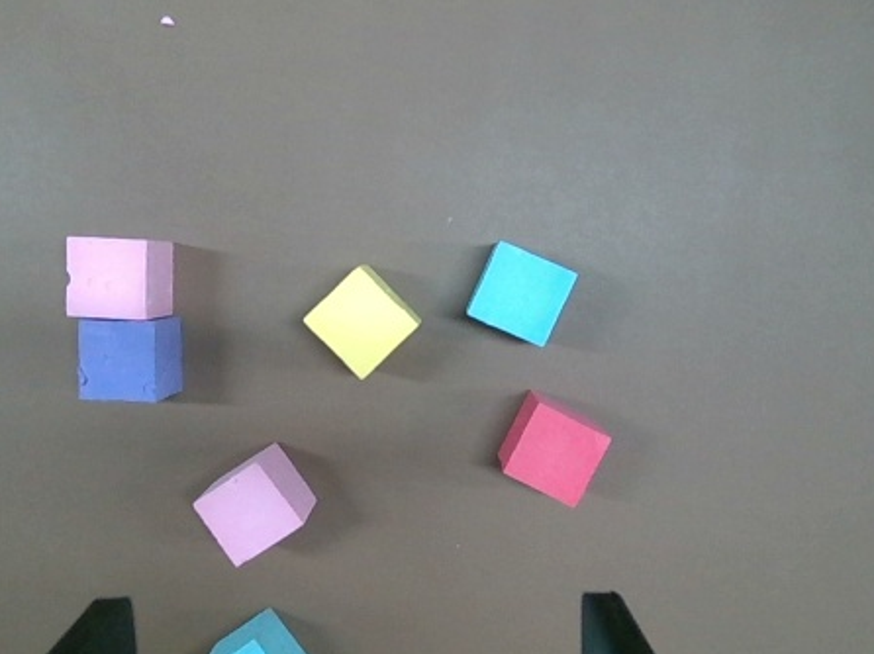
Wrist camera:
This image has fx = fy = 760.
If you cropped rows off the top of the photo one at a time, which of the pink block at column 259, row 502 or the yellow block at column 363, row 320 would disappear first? the yellow block
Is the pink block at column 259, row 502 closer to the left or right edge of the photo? left
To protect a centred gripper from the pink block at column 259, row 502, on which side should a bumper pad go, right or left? left
